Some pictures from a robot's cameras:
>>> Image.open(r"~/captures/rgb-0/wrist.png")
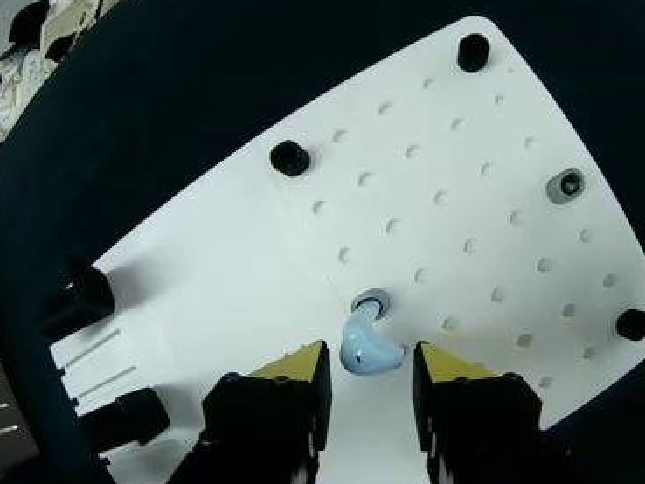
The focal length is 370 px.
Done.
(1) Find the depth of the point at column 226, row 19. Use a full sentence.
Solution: The distance from the camera to the point at column 226, row 19 is 16.4 cm.
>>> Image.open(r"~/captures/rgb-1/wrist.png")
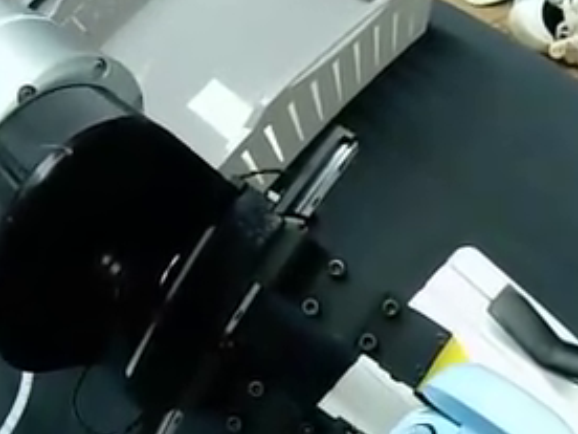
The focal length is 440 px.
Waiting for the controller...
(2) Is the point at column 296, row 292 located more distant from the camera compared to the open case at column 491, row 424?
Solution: Yes.
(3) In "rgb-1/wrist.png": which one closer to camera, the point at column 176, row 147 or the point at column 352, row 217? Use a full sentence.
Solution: Of the point at column 176, row 147 and the point at column 352, row 217, the camera is closer to the point at column 176, row 147.
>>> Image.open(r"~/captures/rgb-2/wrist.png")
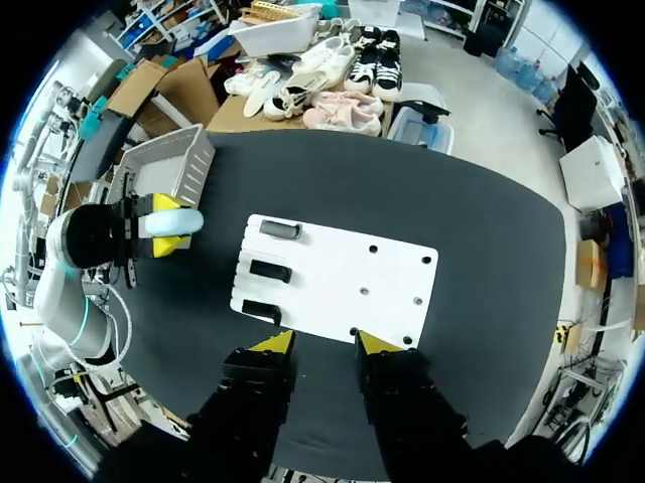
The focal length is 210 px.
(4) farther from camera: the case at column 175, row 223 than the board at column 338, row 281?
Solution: No.
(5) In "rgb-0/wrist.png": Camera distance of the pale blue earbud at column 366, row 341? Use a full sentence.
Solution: The distance from the camera to the pale blue earbud at column 366, row 341 comes out to 9.7 cm.
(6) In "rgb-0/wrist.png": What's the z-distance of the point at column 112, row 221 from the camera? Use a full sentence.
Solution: The camera is separated from the point at column 112, row 221 by 17.7 cm.
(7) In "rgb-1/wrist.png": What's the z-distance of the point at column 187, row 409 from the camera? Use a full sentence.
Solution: The range from the camera to the point at column 187, row 409 is 12.9 cm.
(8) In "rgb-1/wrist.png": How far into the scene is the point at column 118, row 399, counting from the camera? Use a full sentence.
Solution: The depth at the point at column 118, row 399 is 29.0 cm.
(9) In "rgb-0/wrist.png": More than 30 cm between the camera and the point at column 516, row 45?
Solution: No.
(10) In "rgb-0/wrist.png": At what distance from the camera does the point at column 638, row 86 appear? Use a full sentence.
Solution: The depth of the point at column 638, row 86 is 10.6 cm.
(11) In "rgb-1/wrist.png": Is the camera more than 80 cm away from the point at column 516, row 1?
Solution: No.
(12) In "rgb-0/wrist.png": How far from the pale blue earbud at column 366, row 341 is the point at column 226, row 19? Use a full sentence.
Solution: Measured point to point, the point at column 226, row 19 and the pale blue earbud at column 366, row 341 are 17.0 cm apart.
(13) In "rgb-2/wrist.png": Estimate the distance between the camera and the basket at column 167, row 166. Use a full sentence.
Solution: Looking through the camera, the basket at column 167, row 166 is about 38.7 cm away.
